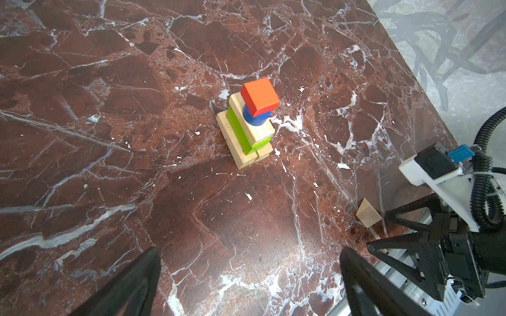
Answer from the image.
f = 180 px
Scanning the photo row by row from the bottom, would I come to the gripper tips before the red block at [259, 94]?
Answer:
Yep
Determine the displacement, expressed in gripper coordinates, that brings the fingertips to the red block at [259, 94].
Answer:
1.0 cm right, 6.0 cm up and 12.8 cm forward
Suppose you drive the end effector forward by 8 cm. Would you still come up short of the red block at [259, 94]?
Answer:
Yep
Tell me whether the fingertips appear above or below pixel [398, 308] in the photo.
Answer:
Above
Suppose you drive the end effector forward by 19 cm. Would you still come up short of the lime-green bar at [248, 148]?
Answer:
Nope
